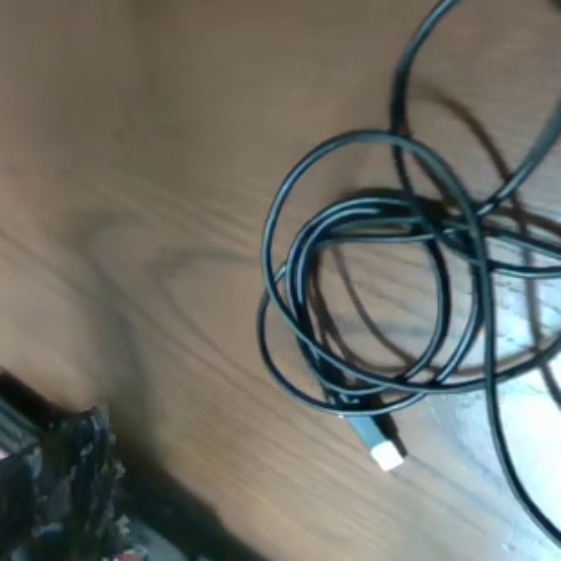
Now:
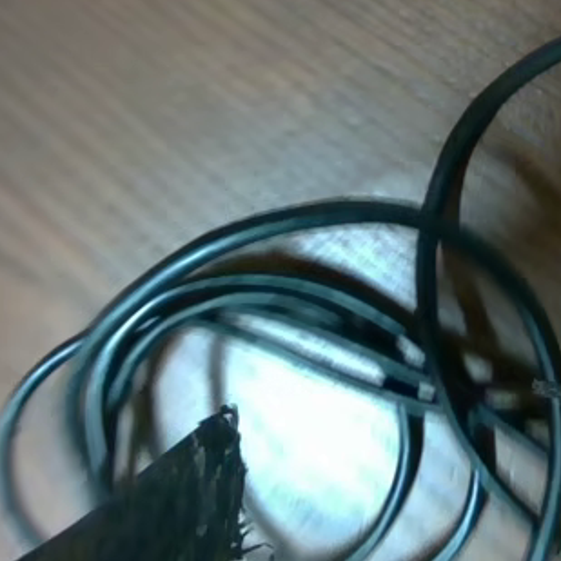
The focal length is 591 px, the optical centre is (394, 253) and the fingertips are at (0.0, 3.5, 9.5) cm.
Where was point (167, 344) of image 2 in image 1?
[316, 262]
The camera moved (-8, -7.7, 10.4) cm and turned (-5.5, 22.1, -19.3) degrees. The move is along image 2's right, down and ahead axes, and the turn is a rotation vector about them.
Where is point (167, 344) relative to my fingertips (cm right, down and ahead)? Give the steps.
Same point in image 1: (316, 262)
Lens distortion: small
With the camera's turn undone = (316, 262) rotated by (5.5, -22.1, 19.3) degrees = (74, 130)
Parallax in y = 130 − 344 = -214 px
Pixels from centre = 130 − 253 = -123 px
Depth = (focal length × move down − pixels from centre × move ahead) / parallax = (591 × (-7.7) − (-123) × 10.4) / (-214) = (-4550.7 − (-1279.2)) / (-214) = -3271.5 / (-214) = 15.3 cm
Right of the camera = (x − centre x) × depth / focal length = (167 − 394) × 15.3 / 591 = -5.9 cm
Down from the camera = (y − centre y) × depth / focal length = (344 − 253) × 15.3 / 591 = 2.4 cm
Offset = (right, down, depth) − fingertips = (-5.9, 2.4, 15.3) − (0.0, 3.5, 9.5) = (-5.9, -1.1, 5.8) cm
Is that point where the fingertips would close? no
